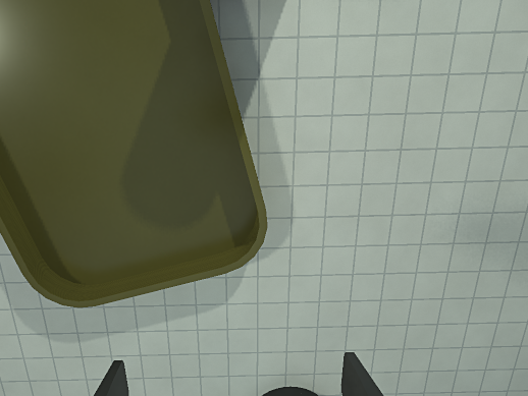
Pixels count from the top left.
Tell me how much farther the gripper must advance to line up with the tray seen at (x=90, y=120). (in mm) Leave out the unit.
237
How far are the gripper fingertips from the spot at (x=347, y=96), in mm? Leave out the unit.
268
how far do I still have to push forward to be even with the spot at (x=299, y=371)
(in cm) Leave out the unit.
23.4
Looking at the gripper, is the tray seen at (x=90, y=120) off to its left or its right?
left
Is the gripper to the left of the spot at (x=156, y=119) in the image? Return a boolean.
False
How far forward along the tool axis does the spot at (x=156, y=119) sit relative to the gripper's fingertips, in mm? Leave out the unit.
237
